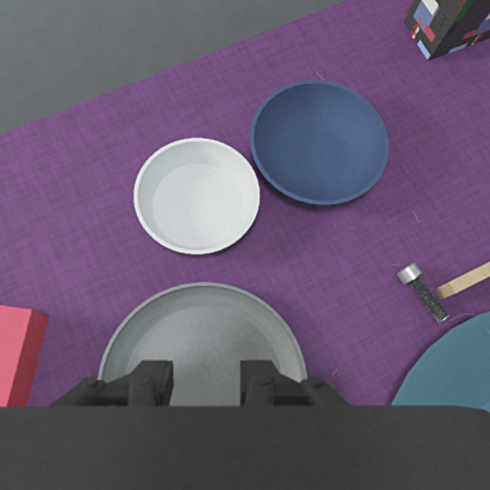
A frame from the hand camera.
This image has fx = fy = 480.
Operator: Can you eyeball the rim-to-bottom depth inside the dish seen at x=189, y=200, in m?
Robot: 0.020
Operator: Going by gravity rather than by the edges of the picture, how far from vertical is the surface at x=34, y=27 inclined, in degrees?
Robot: 0
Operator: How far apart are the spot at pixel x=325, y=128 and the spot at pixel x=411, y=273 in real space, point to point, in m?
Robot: 0.134
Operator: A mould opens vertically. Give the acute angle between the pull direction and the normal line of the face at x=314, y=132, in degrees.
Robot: 0
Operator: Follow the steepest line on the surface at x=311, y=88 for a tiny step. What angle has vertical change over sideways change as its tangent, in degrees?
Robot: 62
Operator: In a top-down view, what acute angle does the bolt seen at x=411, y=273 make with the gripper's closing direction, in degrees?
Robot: 57
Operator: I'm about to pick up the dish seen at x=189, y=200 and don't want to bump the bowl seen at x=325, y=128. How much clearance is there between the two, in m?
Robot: 0.004
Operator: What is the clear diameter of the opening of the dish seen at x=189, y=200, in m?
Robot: 0.084
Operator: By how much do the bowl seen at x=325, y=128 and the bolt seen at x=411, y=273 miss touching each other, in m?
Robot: 0.061
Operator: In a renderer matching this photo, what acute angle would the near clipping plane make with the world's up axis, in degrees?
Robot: 72
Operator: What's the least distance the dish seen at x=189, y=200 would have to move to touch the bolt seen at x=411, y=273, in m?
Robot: 0.112
